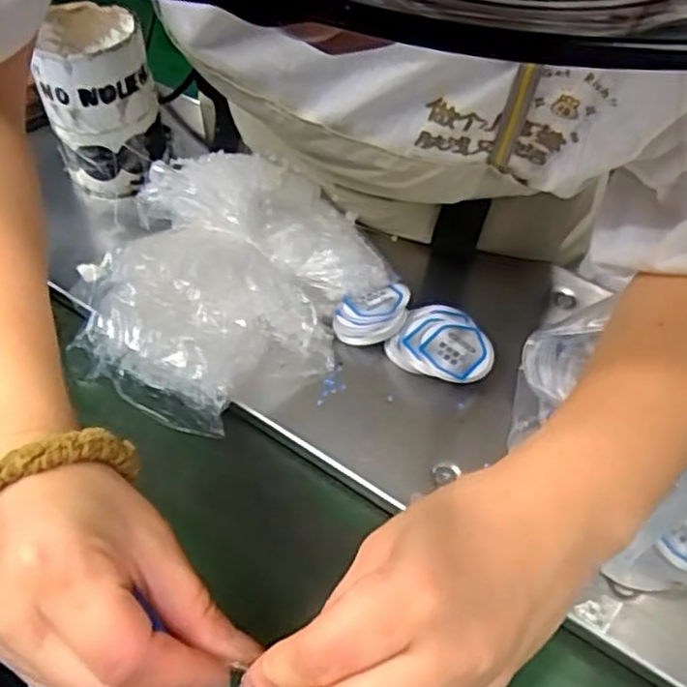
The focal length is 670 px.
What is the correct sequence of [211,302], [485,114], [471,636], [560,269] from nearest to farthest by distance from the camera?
1. [471,636]
2. [485,114]
3. [211,302]
4. [560,269]

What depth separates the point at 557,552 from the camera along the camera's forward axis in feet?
0.671

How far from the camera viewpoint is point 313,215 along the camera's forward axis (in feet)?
1.563

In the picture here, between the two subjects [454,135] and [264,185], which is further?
[264,185]

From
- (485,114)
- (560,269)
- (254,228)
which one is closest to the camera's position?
(485,114)

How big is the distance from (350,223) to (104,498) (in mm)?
311

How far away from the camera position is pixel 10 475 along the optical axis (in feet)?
0.708

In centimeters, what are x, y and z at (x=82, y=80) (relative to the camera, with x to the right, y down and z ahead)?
(-18.1, -18.3, 46.4)

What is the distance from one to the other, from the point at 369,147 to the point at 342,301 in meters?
0.171

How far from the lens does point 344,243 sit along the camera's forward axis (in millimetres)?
472

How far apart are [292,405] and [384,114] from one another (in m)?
0.206

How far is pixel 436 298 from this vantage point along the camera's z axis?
51.8 centimetres

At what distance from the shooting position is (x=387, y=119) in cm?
29.6

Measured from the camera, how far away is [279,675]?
7.75 inches

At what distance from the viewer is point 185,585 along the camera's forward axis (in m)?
0.221

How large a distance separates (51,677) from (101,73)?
1.320 feet

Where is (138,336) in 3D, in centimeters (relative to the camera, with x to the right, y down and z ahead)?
(-12.7, -0.5, 41.5)

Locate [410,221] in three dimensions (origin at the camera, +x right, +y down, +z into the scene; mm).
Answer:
(47, -86, 471)

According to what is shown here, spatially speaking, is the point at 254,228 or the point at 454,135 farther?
the point at 254,228

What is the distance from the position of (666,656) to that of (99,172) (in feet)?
1.653

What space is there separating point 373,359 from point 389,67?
0.750 feet

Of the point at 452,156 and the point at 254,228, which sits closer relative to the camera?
the point at 452,156

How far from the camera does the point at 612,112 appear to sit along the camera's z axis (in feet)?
0.823
